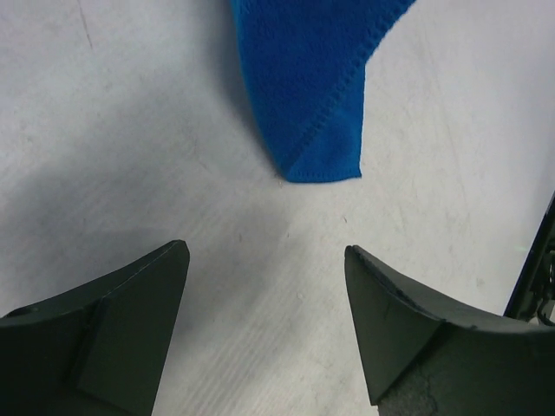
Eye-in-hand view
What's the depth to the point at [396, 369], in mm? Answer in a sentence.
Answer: The camera is 86 mm from the point at [396, 369].
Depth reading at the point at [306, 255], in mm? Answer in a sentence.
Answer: It's about 193 mm away.
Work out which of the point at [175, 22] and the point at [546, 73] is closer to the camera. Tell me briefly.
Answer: Looks like the point at [175, 22].
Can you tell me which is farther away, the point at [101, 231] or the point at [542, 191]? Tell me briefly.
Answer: Looks like the point at [542, 191].
